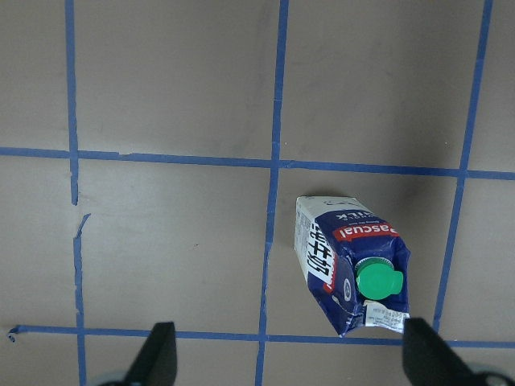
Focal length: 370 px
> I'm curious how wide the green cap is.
approx. 1.4 inches
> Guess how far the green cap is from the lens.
approx. 11.5 inches
